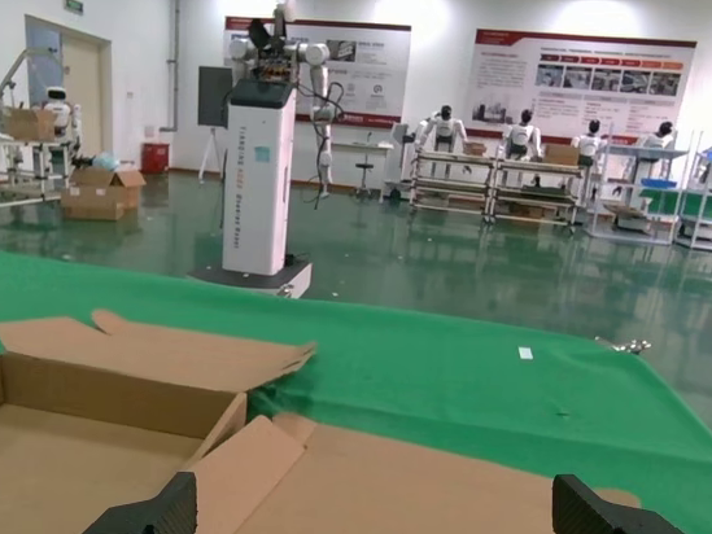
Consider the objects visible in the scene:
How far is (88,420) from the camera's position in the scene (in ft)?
1.532

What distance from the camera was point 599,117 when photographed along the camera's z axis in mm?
6361

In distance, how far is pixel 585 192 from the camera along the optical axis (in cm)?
599.2

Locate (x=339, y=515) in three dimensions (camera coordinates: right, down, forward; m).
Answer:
(-0.013, 0.183, 0.369)

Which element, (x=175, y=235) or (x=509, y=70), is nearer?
(x=175, y=235)

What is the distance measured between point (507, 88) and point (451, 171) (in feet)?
4.156

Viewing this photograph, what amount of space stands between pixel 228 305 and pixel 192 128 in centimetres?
691.2

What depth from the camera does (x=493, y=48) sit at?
6335 millimetres

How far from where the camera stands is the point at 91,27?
5.815 metres

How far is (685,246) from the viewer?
5610 mm

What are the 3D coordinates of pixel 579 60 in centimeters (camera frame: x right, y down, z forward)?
(267.9, -249.0, 621.7)

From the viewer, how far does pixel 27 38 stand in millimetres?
5213

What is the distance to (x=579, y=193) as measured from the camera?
19.762 feet

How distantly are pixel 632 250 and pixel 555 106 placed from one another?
214.5 centimetres

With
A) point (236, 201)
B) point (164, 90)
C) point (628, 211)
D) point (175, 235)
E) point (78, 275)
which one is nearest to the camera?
point (78, 275)

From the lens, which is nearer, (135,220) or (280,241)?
(280,241)

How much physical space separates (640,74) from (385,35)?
3.089 metres

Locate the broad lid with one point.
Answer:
[437, 506]
